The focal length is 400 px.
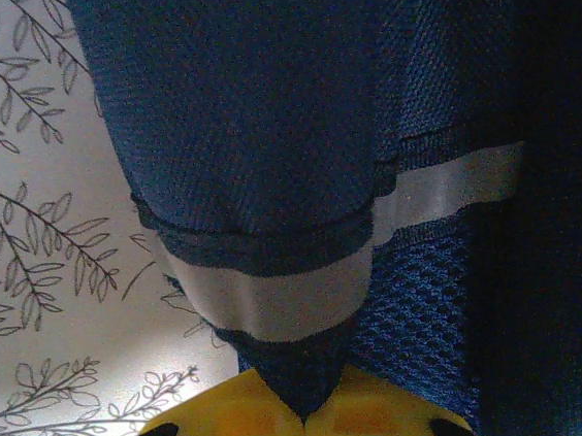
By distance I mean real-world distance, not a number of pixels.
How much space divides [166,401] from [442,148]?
91 mm

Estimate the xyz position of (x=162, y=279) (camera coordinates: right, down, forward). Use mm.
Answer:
(-32, 15, 99)

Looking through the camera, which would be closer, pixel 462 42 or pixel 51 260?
pixel 462 42

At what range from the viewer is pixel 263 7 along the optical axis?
0.140 ft

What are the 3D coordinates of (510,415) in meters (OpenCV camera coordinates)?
(0.044, 0.039, 0.077)

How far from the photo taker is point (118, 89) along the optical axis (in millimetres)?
49

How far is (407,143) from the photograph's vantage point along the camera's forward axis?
0.07m

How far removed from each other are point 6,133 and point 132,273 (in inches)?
1.50

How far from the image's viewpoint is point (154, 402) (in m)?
0.10

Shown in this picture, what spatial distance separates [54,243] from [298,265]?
0.192 feet

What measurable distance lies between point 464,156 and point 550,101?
0.59 inches

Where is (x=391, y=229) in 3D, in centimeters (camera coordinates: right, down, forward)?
(1.9, 0.2, 7.5)

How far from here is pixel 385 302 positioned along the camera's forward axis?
0.08 m

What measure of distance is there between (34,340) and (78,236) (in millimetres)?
23

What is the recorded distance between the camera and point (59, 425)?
0.09 meters

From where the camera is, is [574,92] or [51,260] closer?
[574,92]

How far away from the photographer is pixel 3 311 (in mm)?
80

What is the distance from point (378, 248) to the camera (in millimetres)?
77

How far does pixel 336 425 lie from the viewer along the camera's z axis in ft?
0.22

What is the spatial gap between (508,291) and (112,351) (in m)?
0.09

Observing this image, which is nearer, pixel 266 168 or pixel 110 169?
pixel 266 168
